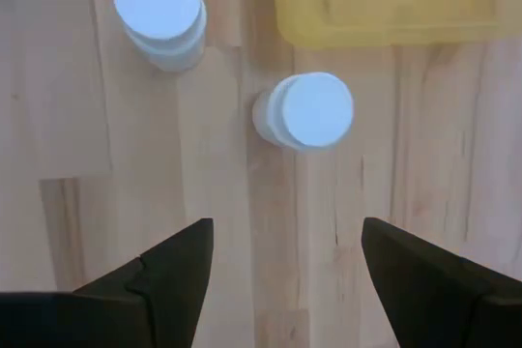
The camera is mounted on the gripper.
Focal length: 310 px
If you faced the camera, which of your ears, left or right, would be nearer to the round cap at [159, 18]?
right
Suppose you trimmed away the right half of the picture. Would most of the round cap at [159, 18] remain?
yes
